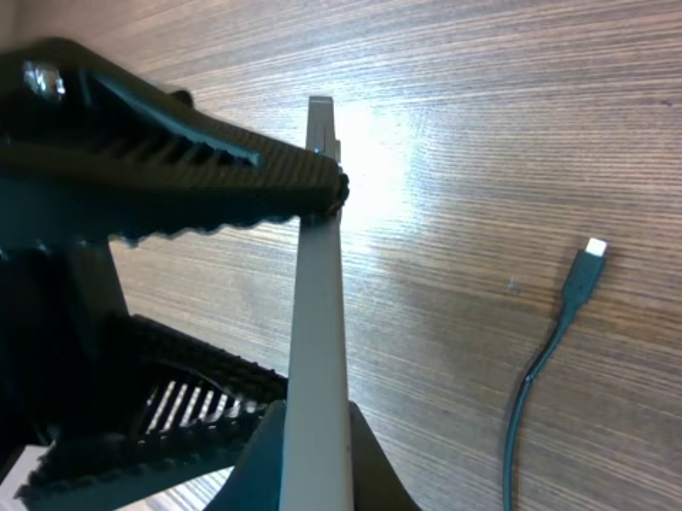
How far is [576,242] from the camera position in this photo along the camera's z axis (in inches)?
8.79

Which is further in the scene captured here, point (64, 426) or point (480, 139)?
point (480, 139)

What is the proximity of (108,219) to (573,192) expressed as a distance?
0.215 m

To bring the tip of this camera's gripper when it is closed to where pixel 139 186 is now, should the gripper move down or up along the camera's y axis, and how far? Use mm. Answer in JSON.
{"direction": "up", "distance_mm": 46}

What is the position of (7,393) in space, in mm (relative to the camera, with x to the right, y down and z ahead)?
(-87, 36, 114)

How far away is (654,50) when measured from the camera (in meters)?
0.212

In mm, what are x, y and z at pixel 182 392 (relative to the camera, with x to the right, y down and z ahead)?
(-51, 44, 145)

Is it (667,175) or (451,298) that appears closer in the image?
(667,175)

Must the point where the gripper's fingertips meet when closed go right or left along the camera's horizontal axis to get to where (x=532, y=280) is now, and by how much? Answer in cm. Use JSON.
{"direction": "right", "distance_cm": 10.0}

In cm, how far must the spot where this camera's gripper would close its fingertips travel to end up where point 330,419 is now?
3.4

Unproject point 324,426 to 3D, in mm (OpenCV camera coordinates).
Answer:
(-2, 23, 63)

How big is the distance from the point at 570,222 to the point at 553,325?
50mm

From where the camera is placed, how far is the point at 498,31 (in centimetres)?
25.1

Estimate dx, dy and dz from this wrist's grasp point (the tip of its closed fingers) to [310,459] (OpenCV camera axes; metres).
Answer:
(0.002, -0.008, -0.035)

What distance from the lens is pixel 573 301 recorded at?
0.713 feet

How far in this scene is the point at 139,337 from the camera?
153 mm

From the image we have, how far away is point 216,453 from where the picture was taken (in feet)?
0.395

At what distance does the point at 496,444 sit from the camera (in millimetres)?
236

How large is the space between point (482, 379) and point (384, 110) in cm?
16.6

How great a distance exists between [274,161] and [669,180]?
0.642 feet

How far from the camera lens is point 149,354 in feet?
0.485

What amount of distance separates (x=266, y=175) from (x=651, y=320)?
0.645 feet

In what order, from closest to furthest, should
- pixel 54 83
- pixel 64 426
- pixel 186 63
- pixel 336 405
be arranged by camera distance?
1. pixel 336 405
2. pixel 54 83
3. pixel 64 426
4. pixel 186 63

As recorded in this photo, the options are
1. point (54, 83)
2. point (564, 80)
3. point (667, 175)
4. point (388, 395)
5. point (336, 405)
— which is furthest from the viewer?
point (388, 395)

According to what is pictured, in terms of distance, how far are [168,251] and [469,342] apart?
0.265 meters

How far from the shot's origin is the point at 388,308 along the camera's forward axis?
27.4cm

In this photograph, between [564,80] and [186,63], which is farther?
[186,63]
